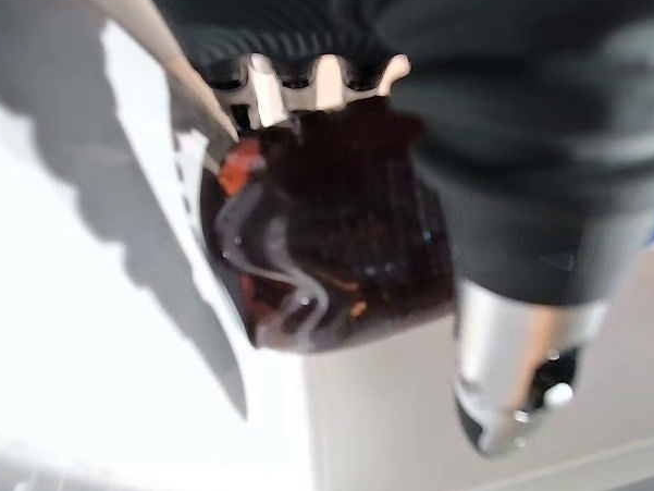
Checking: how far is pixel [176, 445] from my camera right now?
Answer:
3.8 inches
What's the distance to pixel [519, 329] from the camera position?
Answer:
2.5 inches
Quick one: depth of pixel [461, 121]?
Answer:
2.2 inches
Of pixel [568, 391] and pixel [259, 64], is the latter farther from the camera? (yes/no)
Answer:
yes
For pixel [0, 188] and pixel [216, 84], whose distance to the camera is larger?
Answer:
pixel [216, 84]
